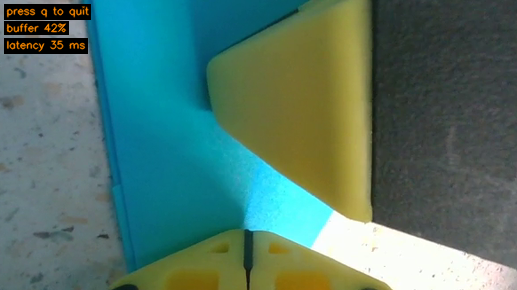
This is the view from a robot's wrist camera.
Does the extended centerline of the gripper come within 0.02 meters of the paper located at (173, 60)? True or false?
false
